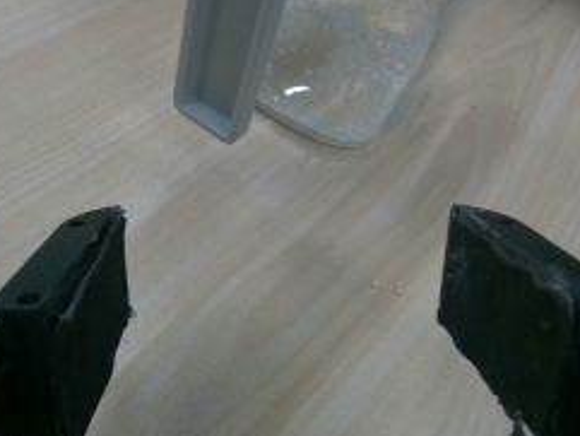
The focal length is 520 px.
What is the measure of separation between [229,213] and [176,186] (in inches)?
0.70

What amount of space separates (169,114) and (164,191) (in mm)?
32

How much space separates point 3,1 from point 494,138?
189 mm

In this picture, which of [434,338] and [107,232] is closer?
[107,232]

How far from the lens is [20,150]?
0.15 meters

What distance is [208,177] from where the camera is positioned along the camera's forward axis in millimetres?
158

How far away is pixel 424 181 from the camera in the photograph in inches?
7.02

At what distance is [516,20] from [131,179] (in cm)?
20.4

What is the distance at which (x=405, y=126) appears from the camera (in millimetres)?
192

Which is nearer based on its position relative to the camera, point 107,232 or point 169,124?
point 107,232

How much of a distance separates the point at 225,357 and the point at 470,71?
0.16 metres

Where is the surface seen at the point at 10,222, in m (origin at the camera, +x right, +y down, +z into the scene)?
(-0.075, 0.001, 0.134)

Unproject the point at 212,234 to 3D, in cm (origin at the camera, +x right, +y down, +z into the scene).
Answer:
(-2.2, 0.5, 14.7)

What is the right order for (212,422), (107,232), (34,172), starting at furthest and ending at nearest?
1. (34,172)
2. (212,422)
3. (107,232)

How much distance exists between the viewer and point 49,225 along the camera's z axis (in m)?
0.14

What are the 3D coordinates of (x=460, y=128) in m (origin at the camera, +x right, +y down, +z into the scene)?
(0.063, -0.033, 0.199)

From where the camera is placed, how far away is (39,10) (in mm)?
183

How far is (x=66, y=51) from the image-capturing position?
0.17m

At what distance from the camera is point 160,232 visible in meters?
0.14

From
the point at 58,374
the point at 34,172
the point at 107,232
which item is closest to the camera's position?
the point at 58,374

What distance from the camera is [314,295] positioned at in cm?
14.4

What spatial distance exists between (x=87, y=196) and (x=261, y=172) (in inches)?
2.08

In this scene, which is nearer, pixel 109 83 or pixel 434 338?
pixel 434 338
